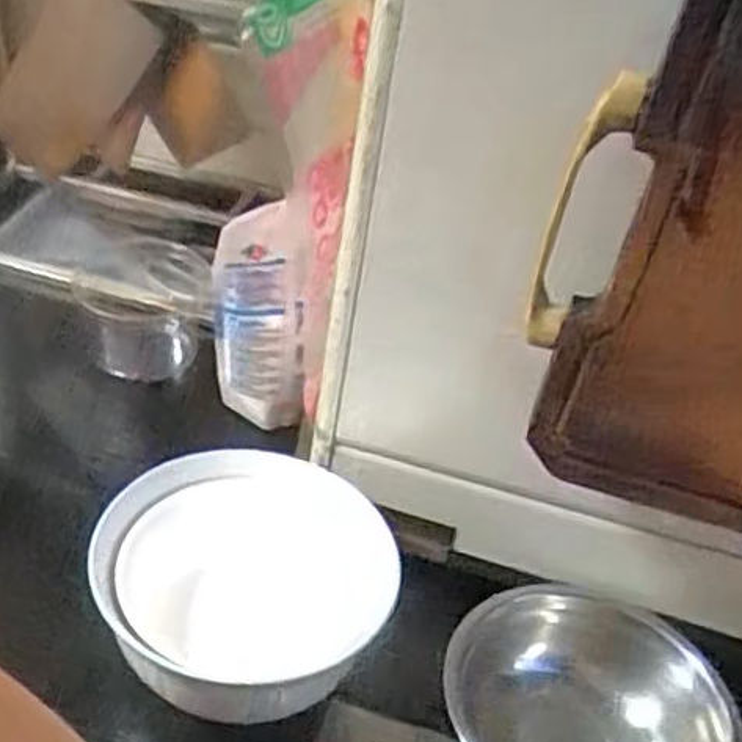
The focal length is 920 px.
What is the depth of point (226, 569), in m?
0.514
